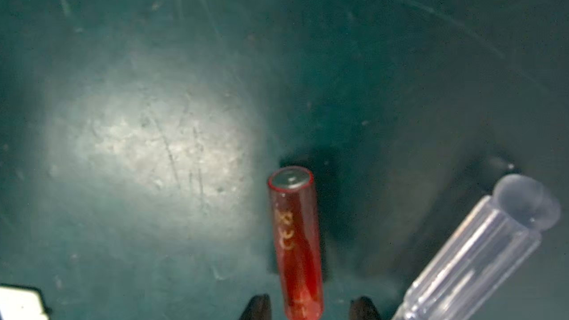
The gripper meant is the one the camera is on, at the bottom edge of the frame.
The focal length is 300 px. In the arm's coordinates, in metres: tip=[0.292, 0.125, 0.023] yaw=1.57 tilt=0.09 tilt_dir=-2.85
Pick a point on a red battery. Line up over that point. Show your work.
Red battery: at (295, 244)
Where the gripper would land: (302, 307)
Gap right in the picture ~ -0.002 m
Gap up in the picture ~ 0.023 m
Picture right, in the arm's axes = (cos(yaw), sin(yaw)) = (cos(1.57), sin(1.57)) = (0.001, 1.000)
Picture up, in the arm's axes = (-sin(yaw), cos(yaw)) = (-1.000, 0.001)
Move = gap right * picture right + gap up * picture up = -0.002 * (0.001, 1.000) + 0.023 * (-1.000, 0.001) = (-0.023, -0.002) m
New position = tip + move = (0.292, 0.125) + (-0.023, -0.002) = (0.269, 0.123) m
Distance to move = sqrt((-0.023)**2 + (-0.002)**2) = 0.023 m
Already lined up (within 0.02 m)? 0.023 >= 0.02, so no
